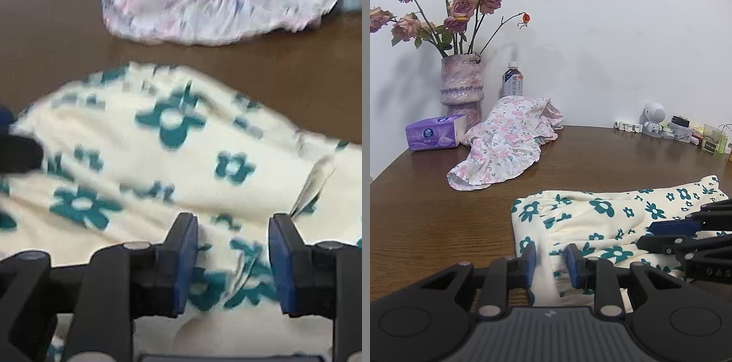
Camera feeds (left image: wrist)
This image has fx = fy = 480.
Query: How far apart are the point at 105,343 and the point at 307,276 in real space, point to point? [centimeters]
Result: They're about 4.8 cm apart.
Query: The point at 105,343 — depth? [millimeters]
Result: Its depth is about 66 mm.
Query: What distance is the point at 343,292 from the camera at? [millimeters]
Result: Its depth is about 77 mm.
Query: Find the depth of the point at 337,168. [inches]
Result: The point at 337,168 sits about 8.3 in away.
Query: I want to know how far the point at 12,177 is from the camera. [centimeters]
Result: 19.1 cm from the camera.
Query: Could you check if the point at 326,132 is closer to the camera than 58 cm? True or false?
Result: True
